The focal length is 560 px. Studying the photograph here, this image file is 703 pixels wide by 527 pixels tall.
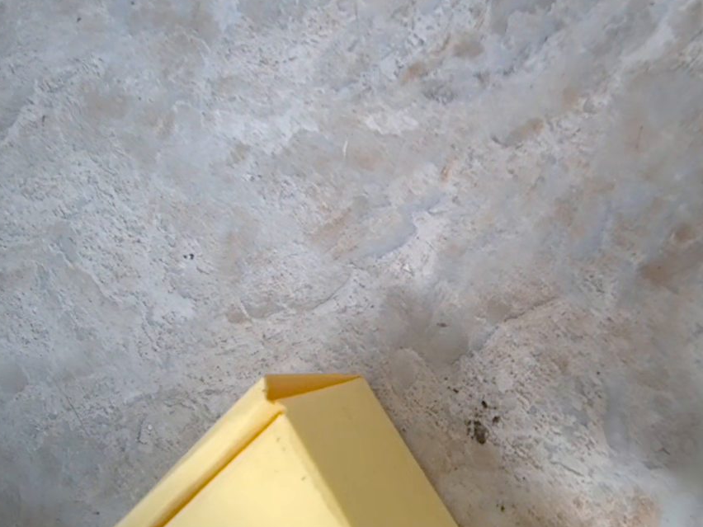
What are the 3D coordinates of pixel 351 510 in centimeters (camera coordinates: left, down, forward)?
(-0.1, 5.1, 12.5)

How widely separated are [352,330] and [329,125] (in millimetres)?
61

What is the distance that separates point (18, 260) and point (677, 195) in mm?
247

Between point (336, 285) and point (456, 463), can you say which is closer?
point (456, 463)

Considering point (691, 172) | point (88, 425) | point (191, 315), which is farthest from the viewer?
point (88, 425)

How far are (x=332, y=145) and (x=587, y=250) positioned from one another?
8.6 centimetres

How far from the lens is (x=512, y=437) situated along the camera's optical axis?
0.474 ft

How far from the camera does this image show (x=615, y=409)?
13.0cm

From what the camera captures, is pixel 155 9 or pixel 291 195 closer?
pixel 291 195

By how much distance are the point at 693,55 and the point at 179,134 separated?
170 mm

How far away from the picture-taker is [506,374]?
0.147 metres

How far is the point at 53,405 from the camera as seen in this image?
0.799ft

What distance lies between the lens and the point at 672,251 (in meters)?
0.125

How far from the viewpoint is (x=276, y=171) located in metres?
0.194

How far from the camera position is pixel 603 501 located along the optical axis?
0.426 feet

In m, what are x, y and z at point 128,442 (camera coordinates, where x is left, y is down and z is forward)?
(0.075, 0.060, 0.221)

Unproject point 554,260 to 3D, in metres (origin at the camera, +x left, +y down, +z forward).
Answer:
(-0.055, 0.000, 0.142)

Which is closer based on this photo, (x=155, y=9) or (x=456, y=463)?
(x=456, y=463)

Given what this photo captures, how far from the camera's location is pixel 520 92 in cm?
15.0

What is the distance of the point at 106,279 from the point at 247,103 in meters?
0.083

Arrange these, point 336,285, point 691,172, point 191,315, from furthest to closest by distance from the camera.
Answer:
point 191,315 > point 336,285 > point 691,172

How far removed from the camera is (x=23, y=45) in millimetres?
266

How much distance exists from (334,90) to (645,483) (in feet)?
0.463
